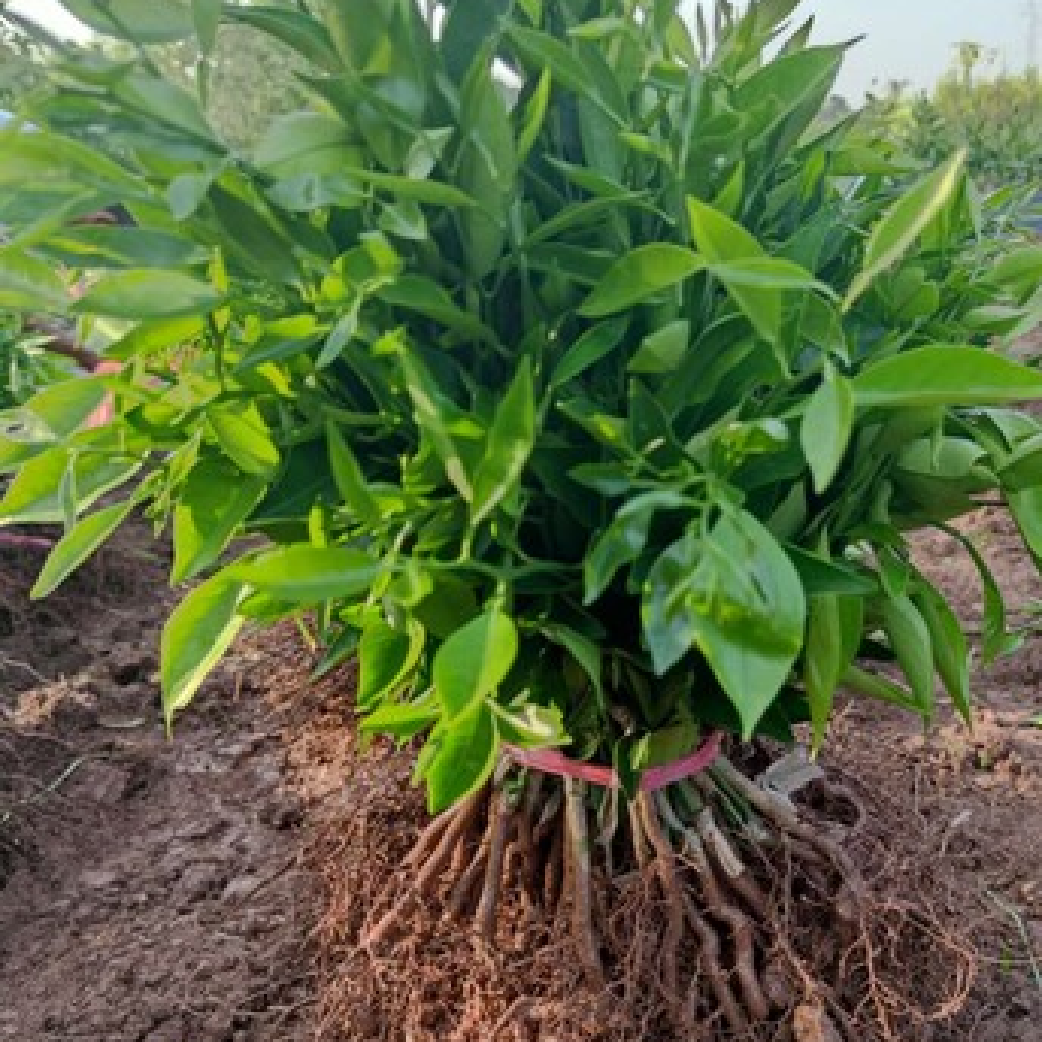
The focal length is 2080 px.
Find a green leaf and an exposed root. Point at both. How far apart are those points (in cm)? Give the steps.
Green leaf: pixel (728, 610), depth ≈ 81.3 cm
Exposed root: pixel (652, 1007), depth ≈ 105.4 cm
Offset across the image ≈ 20.3 cm
Depth offset = 105.4 - 81.3 = 24.1 cm
Distance = √(offset across the image² + depth offset²) = √(20.3² + 24.1²) = 31.5 cm
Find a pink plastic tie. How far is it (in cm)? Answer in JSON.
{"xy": [610, 773], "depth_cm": 101.3}
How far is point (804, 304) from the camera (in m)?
0.870
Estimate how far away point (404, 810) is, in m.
1.183
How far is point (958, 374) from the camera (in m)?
0.834
